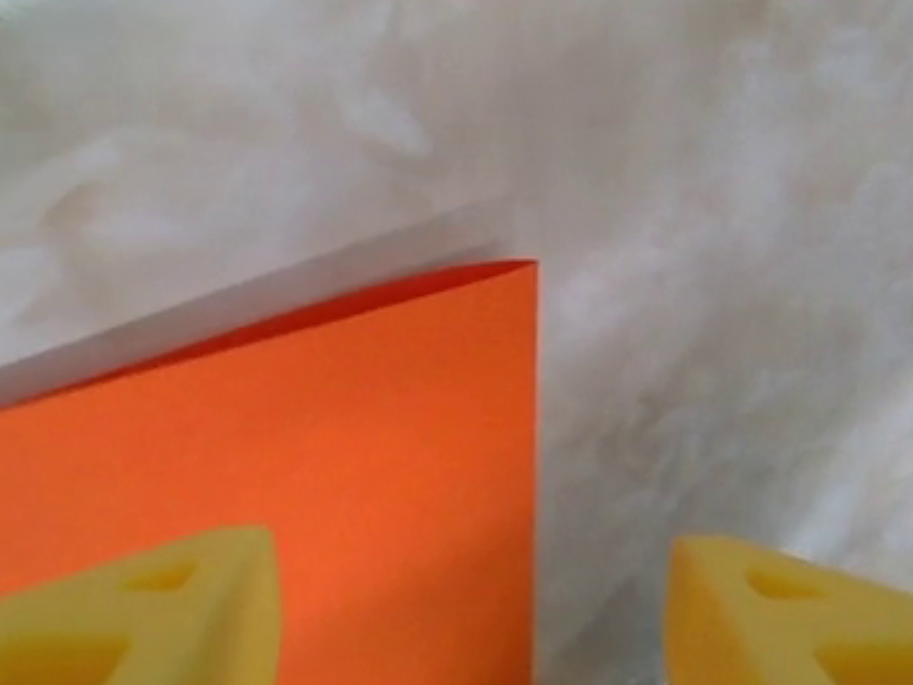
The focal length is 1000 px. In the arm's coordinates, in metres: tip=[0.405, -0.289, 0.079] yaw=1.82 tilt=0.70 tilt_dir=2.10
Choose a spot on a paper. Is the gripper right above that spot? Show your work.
Paper: at (305, 460)
Going straight down, the gripper lands at: (205, 372)
Error right in the picture ~ 0.015 m
Error up in the picture ~ -0.019 m
Picture right, in the arm's axes = (cos(yaw), sin(yaw)) = (cos(1.82), sin(1.82)) = (-0.247, 0.969)
Picture up, in the arm's axes = (-sin(yaw), cos(yaw)) = (-0.969, -0.247)
Move = error right * picture right + error up * picture up = 0.015 * (-0.247, 0.969) + (-0.019) * (-0.969, -0.247) = (0.015, 0.019) m
Target = tip + move = (0.405, -0.289) + (0.015, 0.019) = (0.420, -0.270) m
Distance to move = sqrt(0.015**2 + 0.019**2) = 0.024 m
Lined up (within 0.02 m)? 0.024 >= 0.02, so no
